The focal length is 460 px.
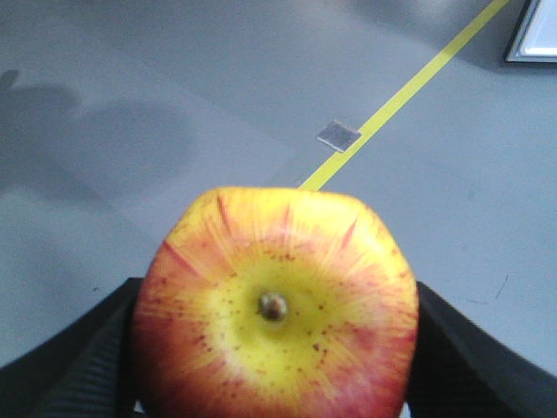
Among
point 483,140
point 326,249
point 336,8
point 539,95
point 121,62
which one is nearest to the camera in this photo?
point 326,249

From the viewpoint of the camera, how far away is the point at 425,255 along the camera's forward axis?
1.31 m

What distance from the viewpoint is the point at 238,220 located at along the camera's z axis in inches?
4.32

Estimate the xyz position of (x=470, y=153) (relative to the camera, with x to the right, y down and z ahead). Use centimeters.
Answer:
(63.4, -18.2, 153.3)

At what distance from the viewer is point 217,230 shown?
110 mm

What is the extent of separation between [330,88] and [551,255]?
932 millimetres

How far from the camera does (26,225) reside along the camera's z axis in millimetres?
1415

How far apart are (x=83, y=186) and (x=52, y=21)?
3.538 ft

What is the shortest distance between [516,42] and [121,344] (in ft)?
6.25

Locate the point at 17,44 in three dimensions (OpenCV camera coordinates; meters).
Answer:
(-1.137, -0.717, 2.012)

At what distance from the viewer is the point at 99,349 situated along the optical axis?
9.1cm

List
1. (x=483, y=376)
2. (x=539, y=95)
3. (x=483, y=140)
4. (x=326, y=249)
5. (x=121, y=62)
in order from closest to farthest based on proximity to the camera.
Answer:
(x=483, y=376) → (x=326, y=249) → (x=483, y=140) → (x=539, y=95) → (x=121, y=62)

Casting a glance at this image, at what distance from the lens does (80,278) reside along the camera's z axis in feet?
4.27

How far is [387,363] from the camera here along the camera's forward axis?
0.334 feet

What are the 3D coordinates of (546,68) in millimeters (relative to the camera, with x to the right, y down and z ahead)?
(1031, -543, 1787)

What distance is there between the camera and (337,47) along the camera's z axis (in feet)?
6.30

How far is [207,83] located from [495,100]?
1.08m

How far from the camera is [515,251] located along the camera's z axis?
4.304 feet

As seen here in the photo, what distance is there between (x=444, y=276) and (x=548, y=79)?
99.5 cm

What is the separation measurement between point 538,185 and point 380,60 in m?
0.77

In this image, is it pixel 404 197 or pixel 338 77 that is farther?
pixel 338 77

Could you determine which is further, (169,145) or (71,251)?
(169,145)

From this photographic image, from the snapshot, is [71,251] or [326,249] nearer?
[326,249]
